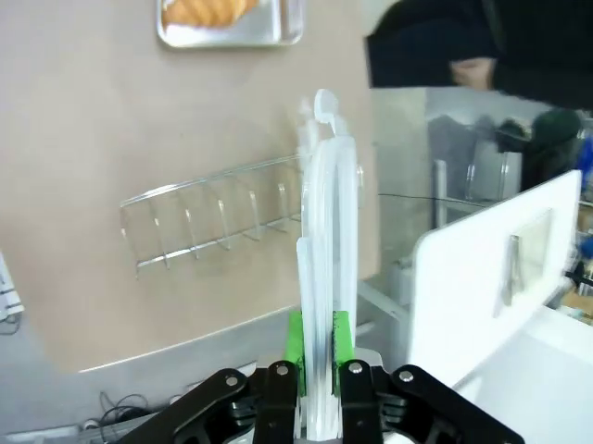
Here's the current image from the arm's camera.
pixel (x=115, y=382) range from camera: 1.21 meters
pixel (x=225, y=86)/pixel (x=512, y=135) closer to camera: pixel (x=225, y=86)
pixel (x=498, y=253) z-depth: 0.84 meters
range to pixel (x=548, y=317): 1.20 meters
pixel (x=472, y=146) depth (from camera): 1.90 meters
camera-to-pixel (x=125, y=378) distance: 1.23 meters
